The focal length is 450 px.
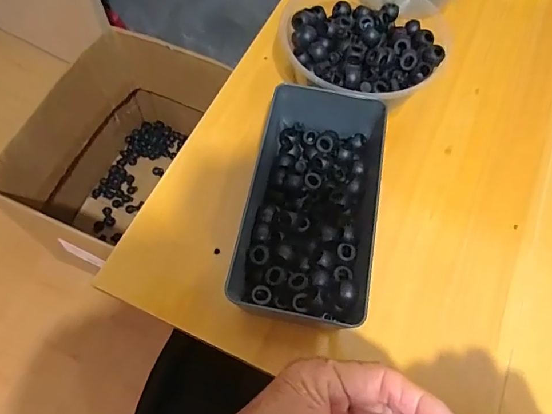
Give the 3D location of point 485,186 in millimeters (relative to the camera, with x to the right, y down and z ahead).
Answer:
(178, -17, 382)

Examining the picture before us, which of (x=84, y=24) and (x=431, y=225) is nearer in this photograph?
(x=431, y=225)

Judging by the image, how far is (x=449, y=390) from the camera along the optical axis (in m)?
0.305

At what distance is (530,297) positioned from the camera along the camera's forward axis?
13.31 inches

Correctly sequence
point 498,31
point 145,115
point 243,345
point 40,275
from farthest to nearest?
point 145,115 → point 40,275 → point 498,31 → point 243,345

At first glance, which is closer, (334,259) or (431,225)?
(334,259)

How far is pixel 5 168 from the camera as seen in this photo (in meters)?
0.656

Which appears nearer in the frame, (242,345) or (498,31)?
(242,345)

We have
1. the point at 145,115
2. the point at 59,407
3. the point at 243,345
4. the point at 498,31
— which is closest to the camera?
the point at 243,345

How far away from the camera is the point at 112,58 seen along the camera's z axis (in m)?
0.809

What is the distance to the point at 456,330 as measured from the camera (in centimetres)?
32.4

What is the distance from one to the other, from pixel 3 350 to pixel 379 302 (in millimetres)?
724

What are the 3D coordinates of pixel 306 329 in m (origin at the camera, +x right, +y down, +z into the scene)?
(0.022, 0.089, 0.324)

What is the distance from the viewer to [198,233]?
0.350m

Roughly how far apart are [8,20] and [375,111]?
3.717 ft

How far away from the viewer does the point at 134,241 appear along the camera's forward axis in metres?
0.339

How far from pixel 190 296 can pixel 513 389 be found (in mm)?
234

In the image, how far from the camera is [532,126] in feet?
1.350

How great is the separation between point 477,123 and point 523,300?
0.542ft

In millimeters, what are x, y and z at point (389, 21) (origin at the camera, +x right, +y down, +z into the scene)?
(104, -171, 413)

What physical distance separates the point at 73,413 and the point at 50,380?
0.069 m

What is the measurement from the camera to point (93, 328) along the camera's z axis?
80.0 centimetres

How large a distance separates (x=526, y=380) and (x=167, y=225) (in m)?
0.281
